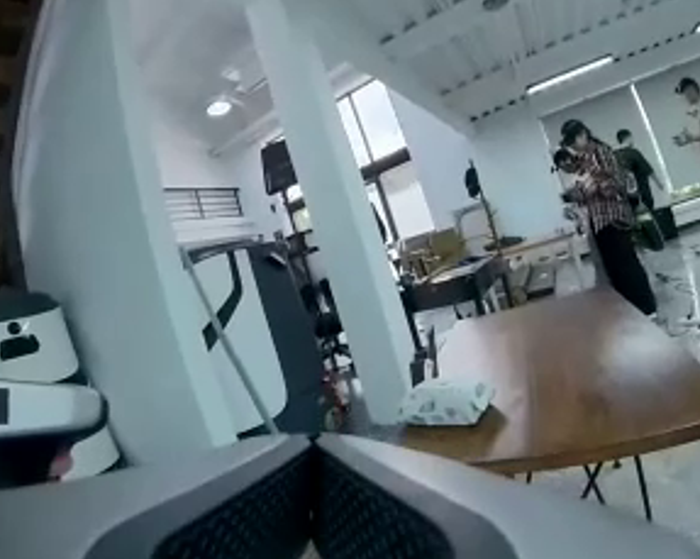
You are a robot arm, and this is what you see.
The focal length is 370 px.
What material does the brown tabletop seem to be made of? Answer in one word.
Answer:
Wood
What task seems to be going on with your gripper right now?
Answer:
You seem to be facing a table with a soft patterned packet on it, perhaps about to pick it up, though the exact task isn't clear.
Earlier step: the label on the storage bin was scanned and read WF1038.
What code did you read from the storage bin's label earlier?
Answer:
The storage bin's label read WF1038.
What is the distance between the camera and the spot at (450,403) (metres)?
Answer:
0.68
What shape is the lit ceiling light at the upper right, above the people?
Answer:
It is a long, thin, straight strip.
